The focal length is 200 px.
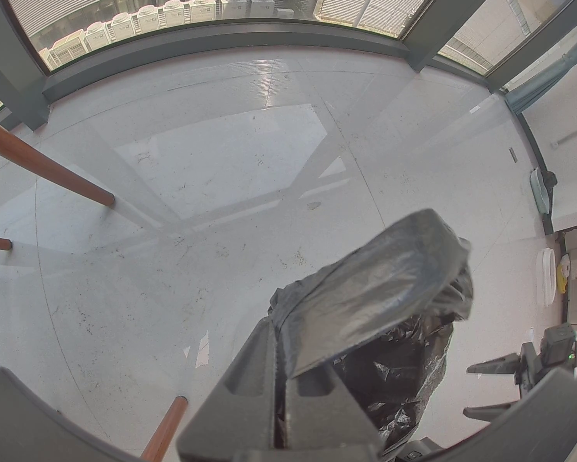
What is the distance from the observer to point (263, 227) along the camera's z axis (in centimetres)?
40.4

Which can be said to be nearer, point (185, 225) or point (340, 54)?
point (185, 225)

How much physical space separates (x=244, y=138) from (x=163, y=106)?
0.221 meters

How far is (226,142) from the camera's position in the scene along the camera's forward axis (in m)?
0.412

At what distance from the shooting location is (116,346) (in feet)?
0.894

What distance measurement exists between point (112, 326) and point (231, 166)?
405mm

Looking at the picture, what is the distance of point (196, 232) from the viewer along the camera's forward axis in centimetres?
36.2

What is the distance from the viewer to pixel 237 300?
0.363 m

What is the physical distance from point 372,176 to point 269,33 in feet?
1.686

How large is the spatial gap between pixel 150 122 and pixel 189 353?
1.636ft

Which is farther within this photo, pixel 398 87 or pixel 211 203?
pixel 398 87

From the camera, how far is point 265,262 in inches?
15.45

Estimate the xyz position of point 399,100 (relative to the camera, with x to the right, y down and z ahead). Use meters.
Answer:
(0.402, -0.450, 0.584)

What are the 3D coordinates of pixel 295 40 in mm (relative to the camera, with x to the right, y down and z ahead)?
(34, -597, 481)

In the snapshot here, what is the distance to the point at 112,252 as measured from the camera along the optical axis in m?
0.303

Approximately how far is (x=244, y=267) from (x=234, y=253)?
3.2cm

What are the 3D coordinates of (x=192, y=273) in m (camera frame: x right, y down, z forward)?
(-0.175, 0.081, 0.345)

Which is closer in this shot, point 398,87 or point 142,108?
point 142,108

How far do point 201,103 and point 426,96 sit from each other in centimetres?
86.9

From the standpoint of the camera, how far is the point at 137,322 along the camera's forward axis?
11.67 inches

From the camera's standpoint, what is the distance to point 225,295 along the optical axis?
0.358 m
